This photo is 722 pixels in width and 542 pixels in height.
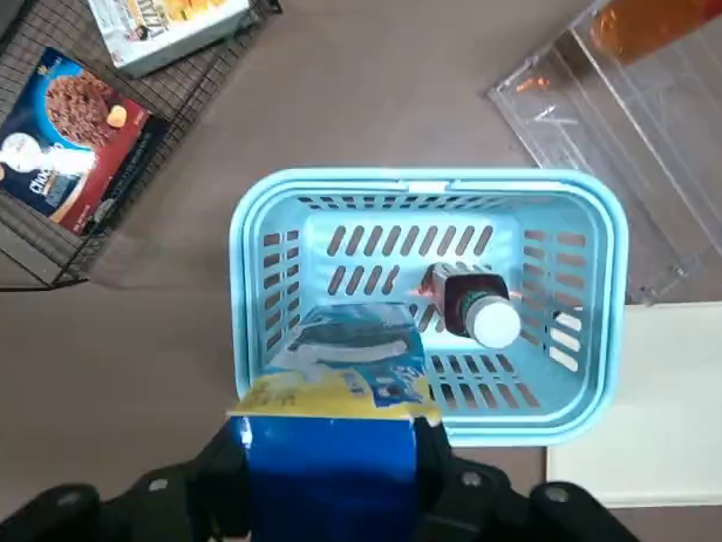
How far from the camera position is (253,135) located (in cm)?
53.2

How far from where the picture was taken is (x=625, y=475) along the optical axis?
0.575 m

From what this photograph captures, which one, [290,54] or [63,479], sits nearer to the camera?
[290,54]

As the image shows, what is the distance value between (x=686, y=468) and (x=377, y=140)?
0.572 m

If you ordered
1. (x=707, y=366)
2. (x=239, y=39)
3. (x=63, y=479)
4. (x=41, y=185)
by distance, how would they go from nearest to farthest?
(x=41, y=185), (x=239, y=39), (x=707, y=366), (x=63, y=479)

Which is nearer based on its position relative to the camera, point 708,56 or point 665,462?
point 708,56

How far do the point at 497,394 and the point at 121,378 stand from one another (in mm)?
458

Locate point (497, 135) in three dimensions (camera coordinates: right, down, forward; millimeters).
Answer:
(159, -158, 527)

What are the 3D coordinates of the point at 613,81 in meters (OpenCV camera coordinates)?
(0.290, -0.217, 0.515)

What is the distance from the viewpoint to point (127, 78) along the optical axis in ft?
1.704

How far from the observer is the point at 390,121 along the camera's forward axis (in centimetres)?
52.7

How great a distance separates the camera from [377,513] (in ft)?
0.388

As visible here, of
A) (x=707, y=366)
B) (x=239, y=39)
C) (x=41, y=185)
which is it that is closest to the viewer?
(x=41, y=185)

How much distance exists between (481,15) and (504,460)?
53.9cm

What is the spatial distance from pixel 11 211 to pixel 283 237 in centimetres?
35.8

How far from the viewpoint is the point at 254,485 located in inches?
4.72

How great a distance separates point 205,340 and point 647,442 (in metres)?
0.576

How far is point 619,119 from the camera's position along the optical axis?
520mm

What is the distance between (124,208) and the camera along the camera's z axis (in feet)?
1.784

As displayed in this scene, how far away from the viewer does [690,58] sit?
51.0 centimetres

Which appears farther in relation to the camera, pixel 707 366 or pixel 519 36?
pixel 707 366

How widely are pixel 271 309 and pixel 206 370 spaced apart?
0.204 m

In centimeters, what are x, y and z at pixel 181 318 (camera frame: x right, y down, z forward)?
(-22.3, 5.9, 56.2)
